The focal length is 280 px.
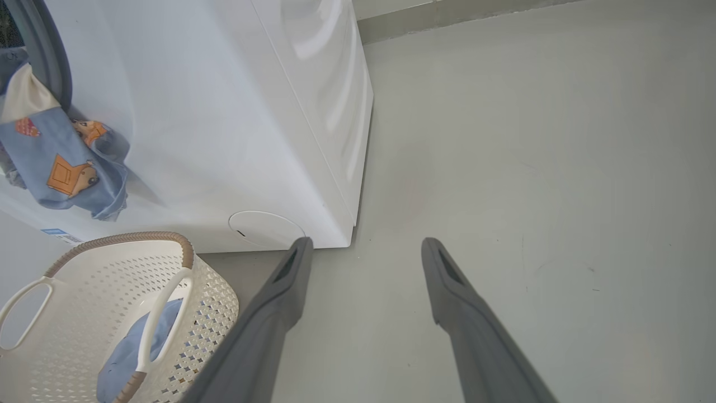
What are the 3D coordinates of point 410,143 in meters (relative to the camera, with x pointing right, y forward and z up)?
(0.106, 0.532, 0.111)

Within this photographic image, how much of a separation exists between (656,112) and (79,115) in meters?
0.789

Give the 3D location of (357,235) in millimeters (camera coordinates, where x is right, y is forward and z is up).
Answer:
(3, 437, -55)

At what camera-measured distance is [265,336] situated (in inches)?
2.48

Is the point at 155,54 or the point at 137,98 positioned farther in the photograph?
the point at 137,98

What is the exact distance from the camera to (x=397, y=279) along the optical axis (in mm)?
376

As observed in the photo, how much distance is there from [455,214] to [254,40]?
33.7 centimetres

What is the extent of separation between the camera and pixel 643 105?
1.431 feet

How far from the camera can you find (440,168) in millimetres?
475

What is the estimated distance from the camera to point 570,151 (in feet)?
1.391

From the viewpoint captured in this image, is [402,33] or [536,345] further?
[402,33]

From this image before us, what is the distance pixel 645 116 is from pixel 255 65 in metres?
0.589

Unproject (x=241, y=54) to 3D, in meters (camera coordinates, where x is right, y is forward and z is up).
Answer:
(-0.081, 0.192, 0.104)

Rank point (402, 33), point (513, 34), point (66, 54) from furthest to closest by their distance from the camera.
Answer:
point (402, 33) > point (513, 34) > point (66, 54)

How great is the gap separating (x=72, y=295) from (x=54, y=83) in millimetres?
343

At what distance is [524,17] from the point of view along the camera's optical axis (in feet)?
2.294

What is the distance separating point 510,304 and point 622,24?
0.720 meters

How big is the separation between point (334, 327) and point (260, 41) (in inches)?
12.95

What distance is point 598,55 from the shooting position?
1.777 feet

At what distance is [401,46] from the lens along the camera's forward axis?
77.9cm

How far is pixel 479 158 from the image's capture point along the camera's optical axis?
46.5cm

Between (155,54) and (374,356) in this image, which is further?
(374,356)

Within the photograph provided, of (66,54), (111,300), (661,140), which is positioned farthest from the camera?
(111,300)
